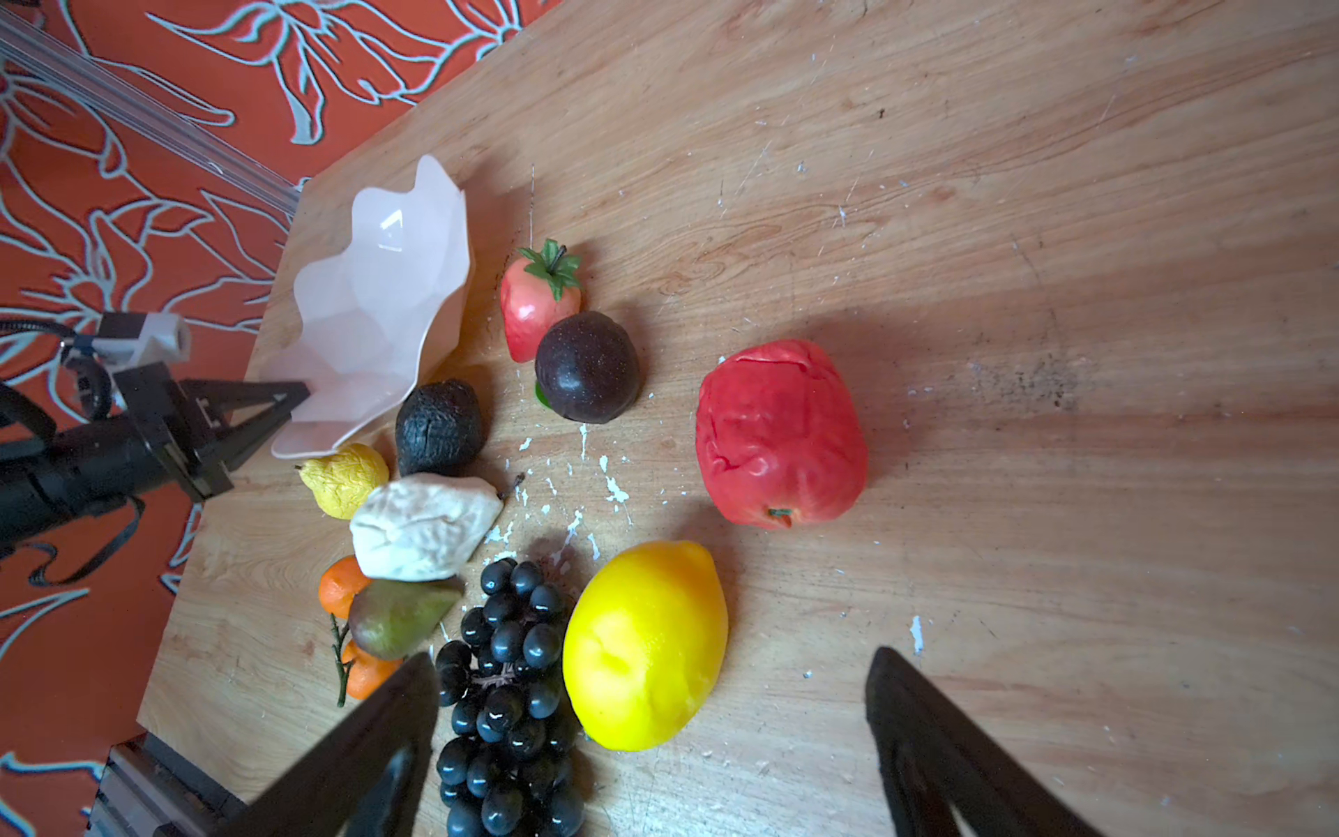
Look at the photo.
After rotating the picture a whole turn, is the red wrinkled fruit near (783, 455) on the left or right of the smooth yellow lemon near (341, 478)?
Answer:
right
In the camera image, the red wrinkled fruit near (783, 455) is present on which side of the smooth yellow lemon near (341, 478): right or left?
Answer:
right
Reading the photo as a north-up map, which of the large lemon near (648, 629) or the red wrinkled fruit near (783, 455) would you reach first when walking in from its northern edge?
Answer:
the red wrinkled fruit
